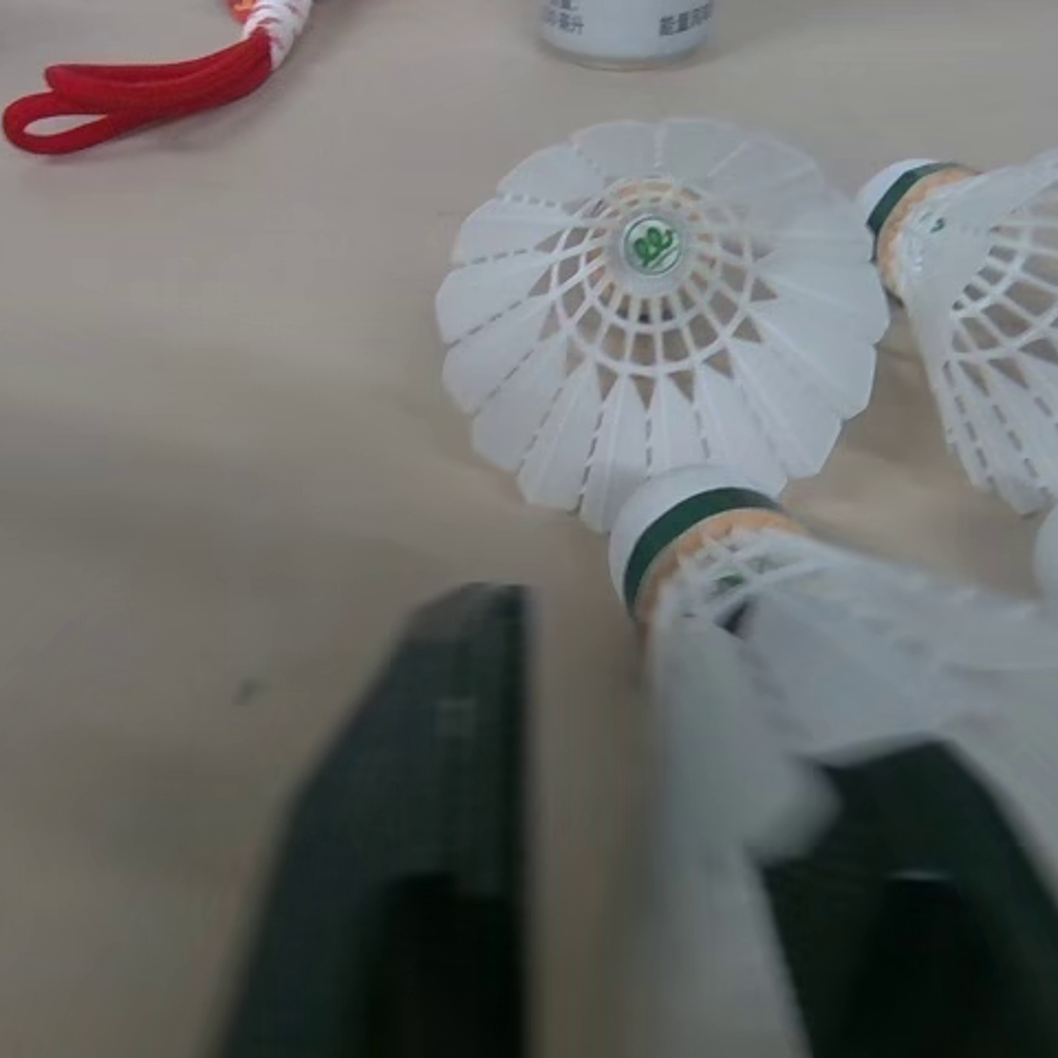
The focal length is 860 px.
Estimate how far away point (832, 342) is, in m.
0.15
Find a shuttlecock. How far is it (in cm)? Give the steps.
Position in the image: (660, 303)
Edges: (447, 361), (869, 268)
Apparent span = √((869 - 447)² + (361 - 268)²) = 432 px
Real span ≈ 7.6 cm
Distance from the camera = focal length · real span / apparent span = 860 · 7.6 / 432 = 15.1 cm
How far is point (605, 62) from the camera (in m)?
0.26
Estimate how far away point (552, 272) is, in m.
0.15
